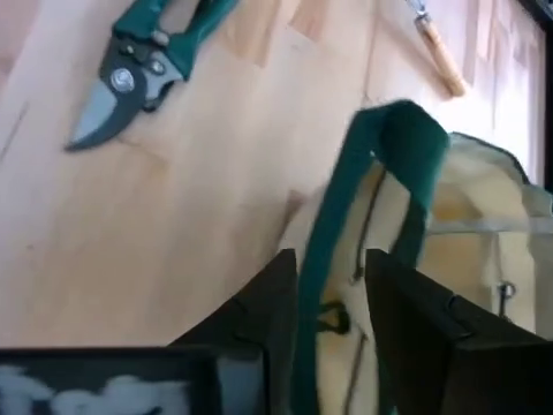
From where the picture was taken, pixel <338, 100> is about 32 centimeters away.
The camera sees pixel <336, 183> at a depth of 15 centimeters.
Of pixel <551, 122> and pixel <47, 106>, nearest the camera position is pixel <47, 106>.
